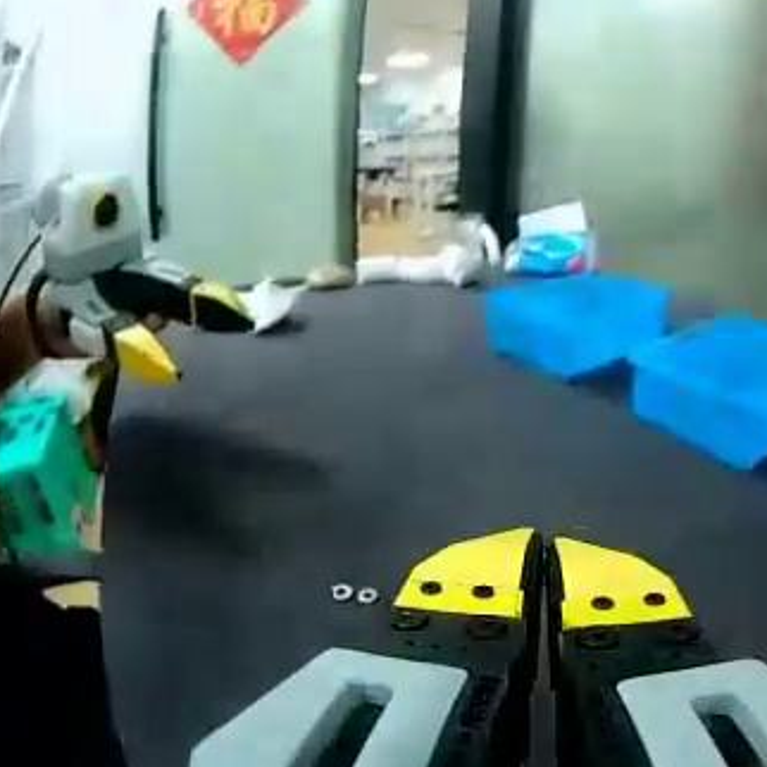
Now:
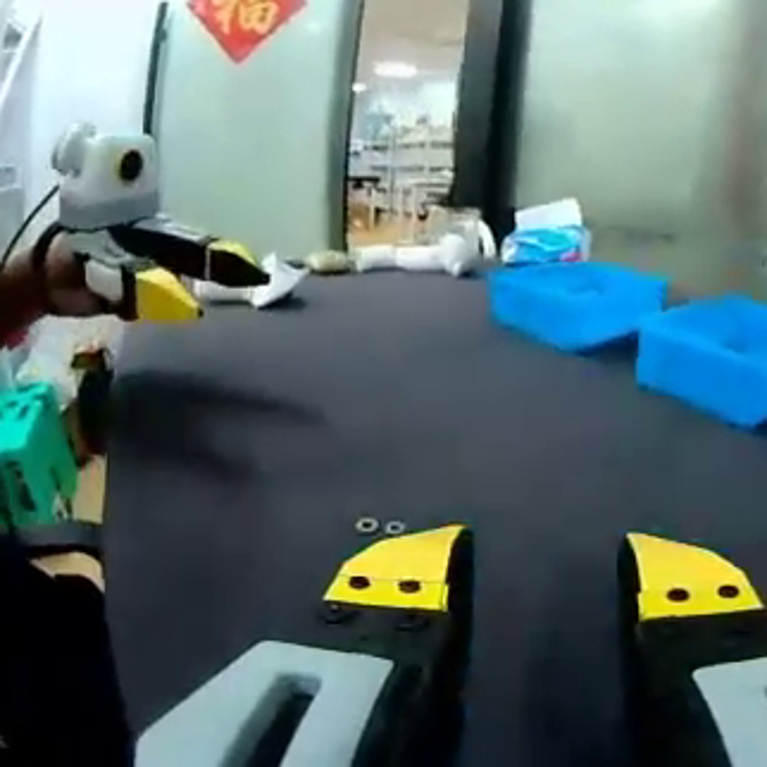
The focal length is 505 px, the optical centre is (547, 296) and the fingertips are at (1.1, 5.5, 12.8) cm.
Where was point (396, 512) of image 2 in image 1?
[387, 556]
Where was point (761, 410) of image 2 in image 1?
[759, 450]
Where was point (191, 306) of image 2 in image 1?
[169, 370]
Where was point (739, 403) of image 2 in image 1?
[735, 444]
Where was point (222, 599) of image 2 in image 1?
[215, 655]
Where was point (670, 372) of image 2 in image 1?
[665, 411]
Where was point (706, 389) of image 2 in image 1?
[700, 430]
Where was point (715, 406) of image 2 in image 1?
[710, 446]
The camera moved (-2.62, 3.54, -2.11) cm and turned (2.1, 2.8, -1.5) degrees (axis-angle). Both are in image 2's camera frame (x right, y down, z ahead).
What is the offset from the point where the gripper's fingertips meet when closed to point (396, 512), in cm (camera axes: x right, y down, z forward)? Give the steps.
Match in image 1: (387, 556)
Lens distortion: too large to triangulate
Depth by eye ~ 21.6 cm
Right of the camera ~ -7.1 cm
Down from the camera ~ 10.3 cm
Offset = (right, down, depth) - fingertips = (-7.1, 10.3, 21.6) - (1.1, 5.5, 12.8) = (-8.2, 4.8, 8.8) cm
Is that point where the fingertips would close? no
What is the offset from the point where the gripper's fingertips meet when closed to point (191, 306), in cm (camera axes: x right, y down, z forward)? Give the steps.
Match in image 1: (169, 370)
Lens distortion: too large to triangulate
Depth by eye ~ 22.5 cm
Right of the camera ~ -19.4 cm
Down from the camera ~ 0.5 cm
Offset = (right, down, depth) - fingertips = (-19.4, 0.5, 22.5) - (1.1, 5.5, 12.8) = (-20.5, -5.0, 9.7) cm
Is that point where the fingertips would close? no
